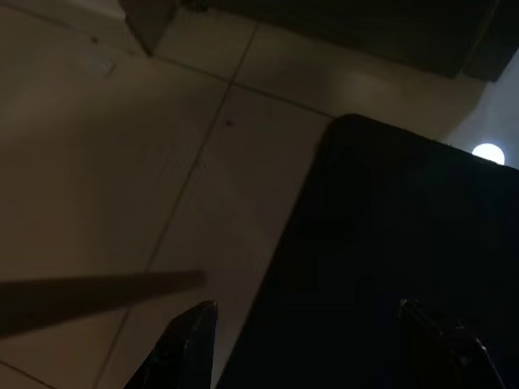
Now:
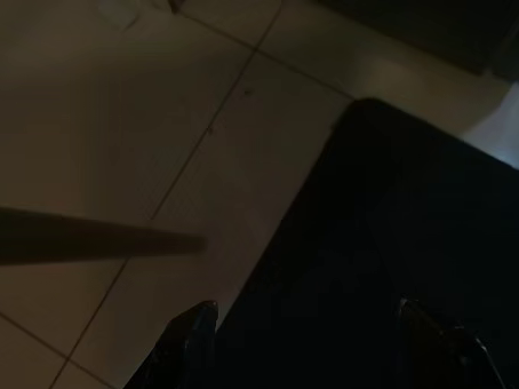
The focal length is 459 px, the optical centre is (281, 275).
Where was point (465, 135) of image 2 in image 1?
[447, 138]
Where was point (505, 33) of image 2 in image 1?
[472, 37]
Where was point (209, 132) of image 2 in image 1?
[197, 167]
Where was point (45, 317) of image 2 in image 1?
[59, 368]
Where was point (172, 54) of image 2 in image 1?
[152, 96]
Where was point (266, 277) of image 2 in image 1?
[270, 303]
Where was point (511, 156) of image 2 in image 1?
[495, 153]
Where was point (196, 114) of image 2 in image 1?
[182, 152]
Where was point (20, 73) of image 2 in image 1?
[9, 134]
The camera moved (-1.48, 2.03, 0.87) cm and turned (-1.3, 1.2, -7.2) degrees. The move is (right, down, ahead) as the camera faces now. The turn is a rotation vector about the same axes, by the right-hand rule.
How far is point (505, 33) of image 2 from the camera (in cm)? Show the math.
Same point in image 1: (472, 37)
Lens distortion: small
Corrected for the turn = (472, 37) rotated by (1.3, -1.2, 7.2) degrees = (492, 51)
Shift in y = 51 − 33 = 18 px
Pixels from centre = 51 − 275 = -224 px
Depth = (focal length × move down − pixels from centre × move ahead) / shift = (459 × 2.03 − (-224) × 0.87) / 18 = (931.77 − (-194.88)) / 18 = 1126.65 / 18 = 62.6 cm
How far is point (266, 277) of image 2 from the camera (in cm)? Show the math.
Same point in image 1: (270, 303)
Lens distortion: small
Corrected for the turn = (270, 303) rotated by (1.3, -1.2, 7.2) degrees = (258, 290)
Shift in y = 290 − 277 = 13 px
Pixels from centre = 290 − 275 = 15 px
Depth = (focal length × move down − pixels from centre × move ahead) / shift = (459 × 2.03 − 15 × 0.87) / 13 = (931.77 − 13.05) / 13 = 918.72 / 13 = 70.7 cm
